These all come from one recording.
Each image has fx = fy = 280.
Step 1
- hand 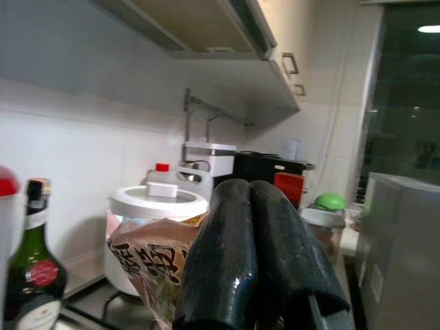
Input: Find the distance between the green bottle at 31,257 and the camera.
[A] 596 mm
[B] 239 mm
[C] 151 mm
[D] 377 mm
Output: [D] 377 mm
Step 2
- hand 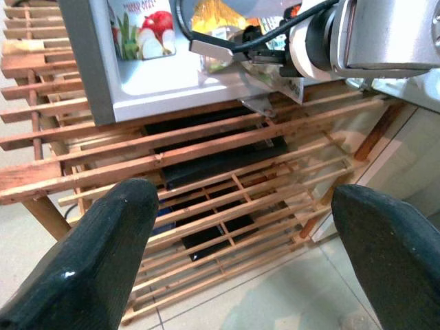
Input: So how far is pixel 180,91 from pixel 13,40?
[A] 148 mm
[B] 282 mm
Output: [B] 282 mm
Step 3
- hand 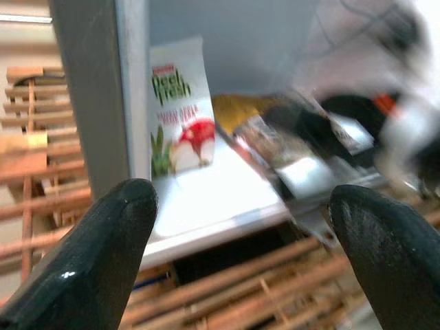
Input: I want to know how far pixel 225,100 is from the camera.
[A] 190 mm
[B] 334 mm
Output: [B] 334 mm
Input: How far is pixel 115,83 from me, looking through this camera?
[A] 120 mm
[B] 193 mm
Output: [A] 120 mm
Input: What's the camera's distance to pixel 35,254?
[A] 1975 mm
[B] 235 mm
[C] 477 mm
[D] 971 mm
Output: [B] 235 mm
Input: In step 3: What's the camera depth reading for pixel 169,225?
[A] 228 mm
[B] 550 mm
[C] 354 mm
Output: [A] 228 mm
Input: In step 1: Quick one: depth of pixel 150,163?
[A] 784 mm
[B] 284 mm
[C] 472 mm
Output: [A] 784 mm
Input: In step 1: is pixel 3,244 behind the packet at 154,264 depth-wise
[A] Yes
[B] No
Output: [A] Yes
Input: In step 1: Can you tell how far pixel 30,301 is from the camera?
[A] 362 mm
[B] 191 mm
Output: [A] 362 mm
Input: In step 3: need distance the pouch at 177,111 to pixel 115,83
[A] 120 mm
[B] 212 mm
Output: [A] 120 mm
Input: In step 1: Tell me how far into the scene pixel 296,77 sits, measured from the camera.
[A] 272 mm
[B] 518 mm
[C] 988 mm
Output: [C] 988 mm
